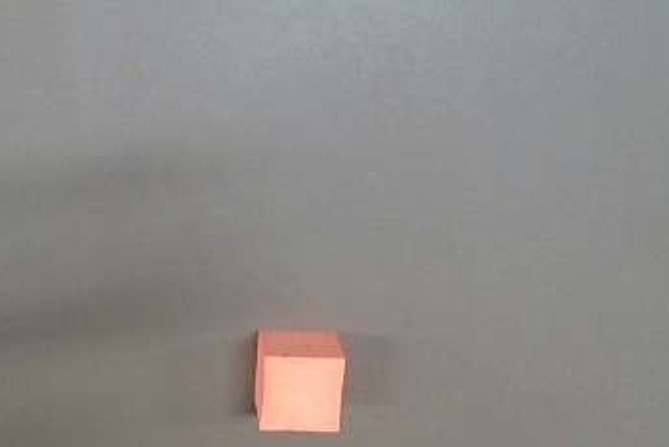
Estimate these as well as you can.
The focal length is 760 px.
the small matte orange foam cube at (x=297, y=362) z-depth (inches) = 21.8
the small matte orange foam cube at (x=297, y=362) real width (inches) = 2.5
